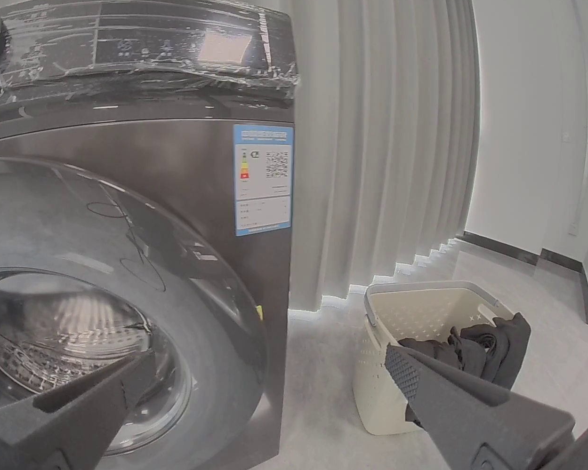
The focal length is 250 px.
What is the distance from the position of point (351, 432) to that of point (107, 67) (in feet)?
2.789

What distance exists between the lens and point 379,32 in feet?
2.775

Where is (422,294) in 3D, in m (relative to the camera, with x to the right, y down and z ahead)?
(0.376, 0.172, 0.666)

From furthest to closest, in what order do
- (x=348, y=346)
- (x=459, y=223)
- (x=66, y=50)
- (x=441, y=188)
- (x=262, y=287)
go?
(x=459, y=223) → (x=441, y=188) → (x=348, y=346) → (x=262, y=287) → (x=66, y=50)

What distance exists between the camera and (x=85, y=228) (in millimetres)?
141

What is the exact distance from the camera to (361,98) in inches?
33.92

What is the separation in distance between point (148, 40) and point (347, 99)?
2.863ft

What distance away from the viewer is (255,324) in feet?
0.789

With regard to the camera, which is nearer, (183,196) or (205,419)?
(183,196)

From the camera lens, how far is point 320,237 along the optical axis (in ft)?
3.081

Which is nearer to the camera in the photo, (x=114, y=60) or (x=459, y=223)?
(x=114, y=60)

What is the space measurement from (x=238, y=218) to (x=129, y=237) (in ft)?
0.348

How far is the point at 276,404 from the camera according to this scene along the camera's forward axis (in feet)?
1.260

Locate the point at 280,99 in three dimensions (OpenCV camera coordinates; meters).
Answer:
(-0.011, -0.135, 0.224)

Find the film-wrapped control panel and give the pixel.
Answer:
(125, 48)

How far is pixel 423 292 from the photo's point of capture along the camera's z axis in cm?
66.4

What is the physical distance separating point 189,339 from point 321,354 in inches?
29.03

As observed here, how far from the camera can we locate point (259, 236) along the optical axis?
0.855 feet
